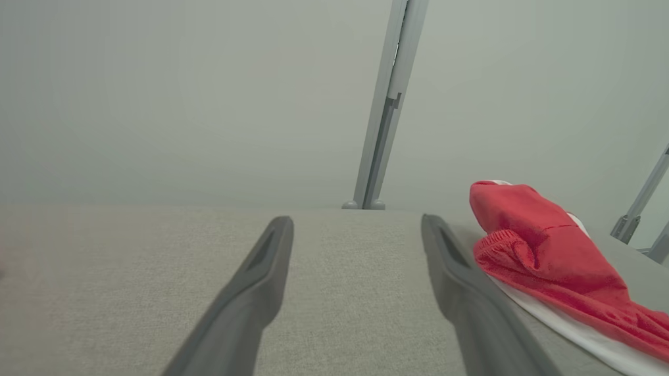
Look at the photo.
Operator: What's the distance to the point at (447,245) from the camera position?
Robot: 87 millimeters, roughly.
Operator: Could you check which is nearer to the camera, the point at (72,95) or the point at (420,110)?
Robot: Pretty sure it's the point at (72,95).
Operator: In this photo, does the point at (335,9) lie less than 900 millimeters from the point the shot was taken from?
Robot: Yep.
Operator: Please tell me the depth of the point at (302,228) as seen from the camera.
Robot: Roughly 387 millimeters.
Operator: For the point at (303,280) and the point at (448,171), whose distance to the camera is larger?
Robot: The more distant is the point at (448,171).
